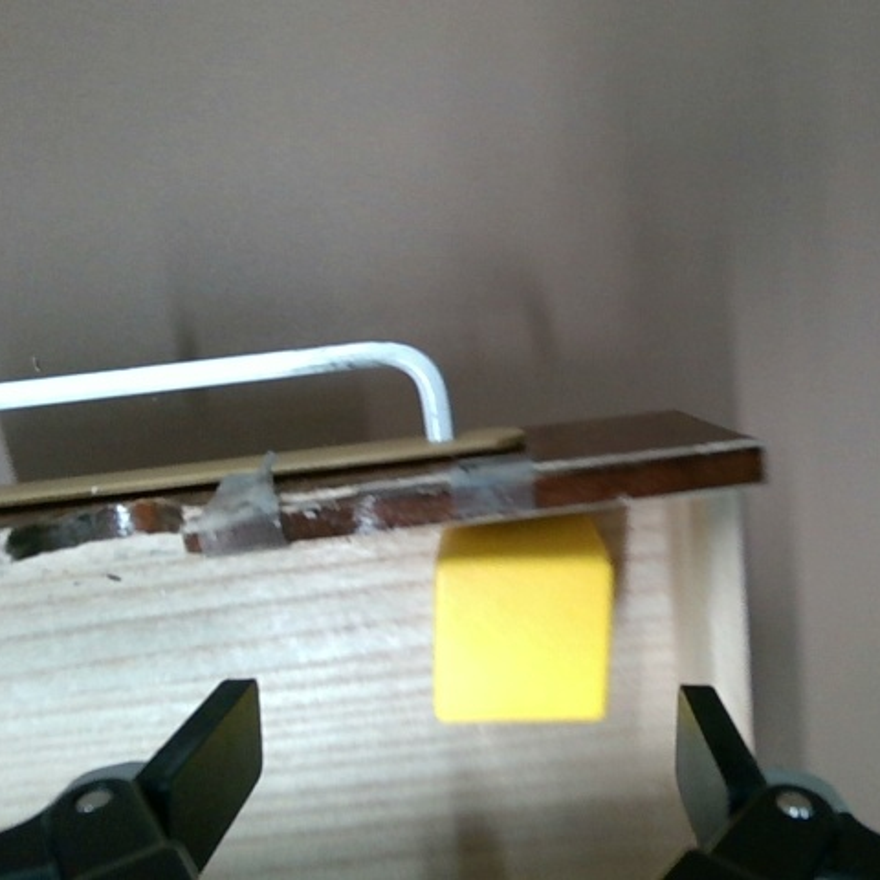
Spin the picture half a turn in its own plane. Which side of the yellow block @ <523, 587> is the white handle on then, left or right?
Right.
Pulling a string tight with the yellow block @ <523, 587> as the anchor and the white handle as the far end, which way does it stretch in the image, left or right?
Left.
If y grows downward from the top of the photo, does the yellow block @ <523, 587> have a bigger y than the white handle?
Yes.
